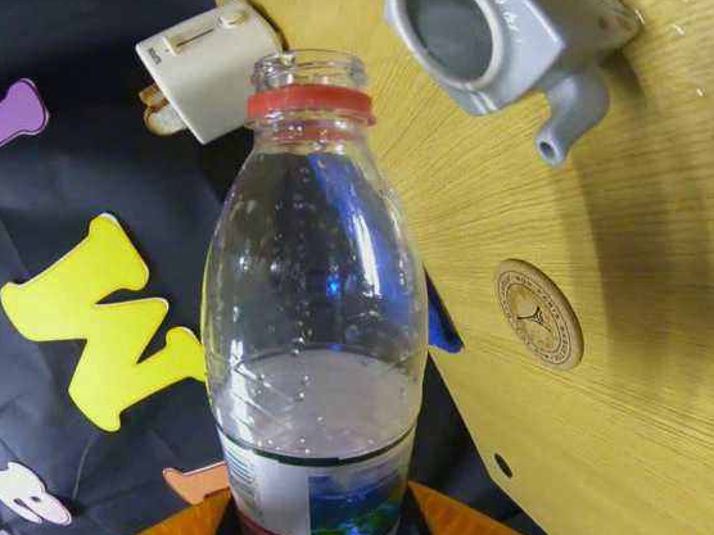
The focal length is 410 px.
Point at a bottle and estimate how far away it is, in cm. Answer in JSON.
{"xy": [311, 291], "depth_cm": 8.8}
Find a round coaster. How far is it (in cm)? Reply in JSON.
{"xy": [534, 304], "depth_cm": 29.4}
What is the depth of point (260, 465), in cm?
9.8
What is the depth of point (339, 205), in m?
0.089
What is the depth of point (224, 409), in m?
0.100
